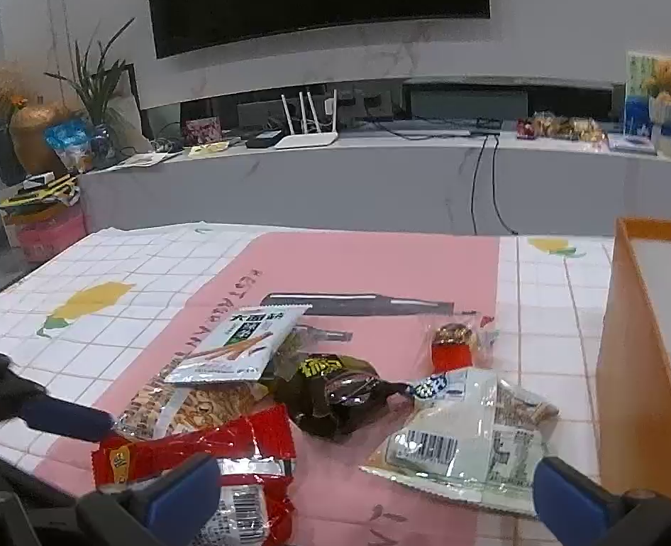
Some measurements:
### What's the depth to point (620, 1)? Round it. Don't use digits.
one hundred thirty-one centimetres

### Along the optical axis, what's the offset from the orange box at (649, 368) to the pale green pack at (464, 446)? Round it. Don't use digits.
six centimetres

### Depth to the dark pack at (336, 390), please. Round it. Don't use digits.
thirty centimetres

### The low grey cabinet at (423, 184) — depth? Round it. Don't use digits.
one hundred fifty-two centimetres

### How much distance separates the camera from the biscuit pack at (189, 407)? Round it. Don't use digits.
thirty centimetres

